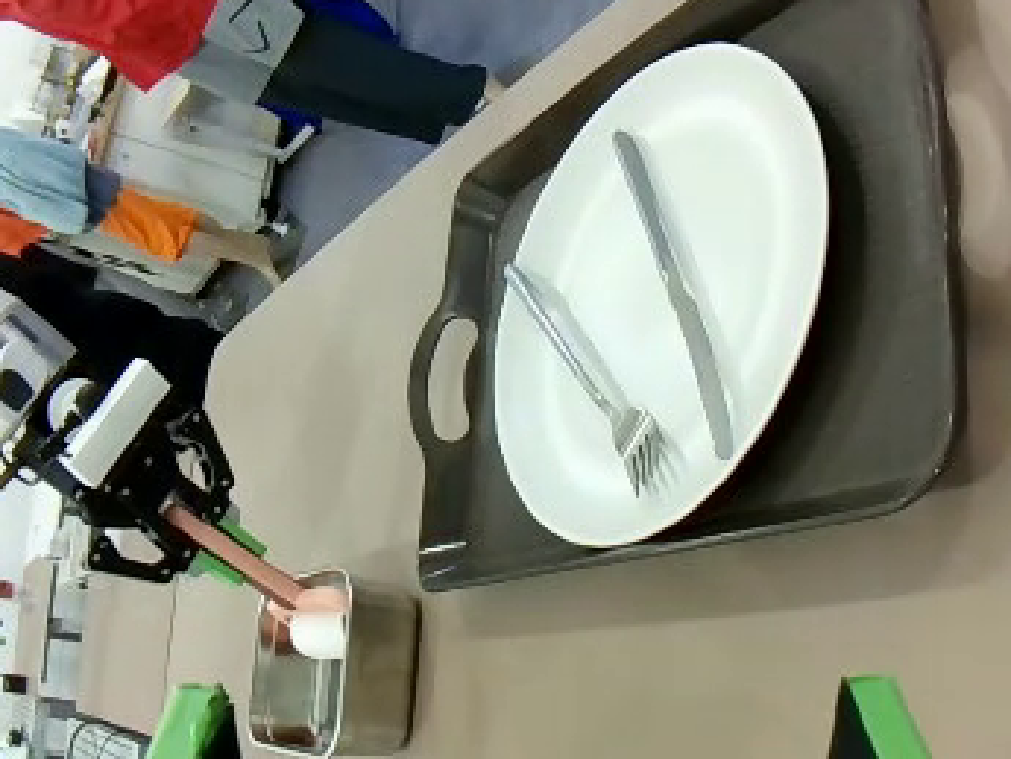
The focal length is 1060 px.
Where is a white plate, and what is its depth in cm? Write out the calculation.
Location: (722, 127)
Endpoints: (569, 540), (752, 52)
Size in the image = √((752 - 569)² + (540 - 52)²) = 521 px
Actual size ≈ 25.5 cm
Depth = focal length × actual size / size in the image = 1060 × 25.5 / 521 = 51.9 cm
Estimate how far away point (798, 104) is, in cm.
45.0
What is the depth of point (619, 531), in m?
0.491
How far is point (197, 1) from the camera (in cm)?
211.5
